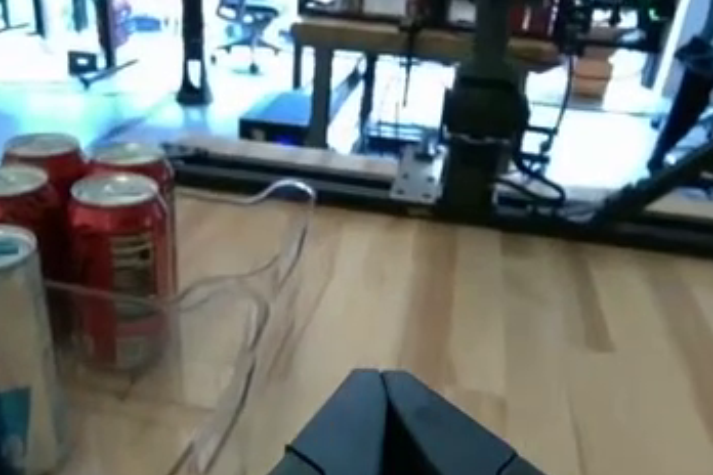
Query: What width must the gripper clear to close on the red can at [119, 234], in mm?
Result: 59 millimetres.
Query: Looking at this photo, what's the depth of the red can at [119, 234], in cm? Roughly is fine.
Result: 42 centimetres.
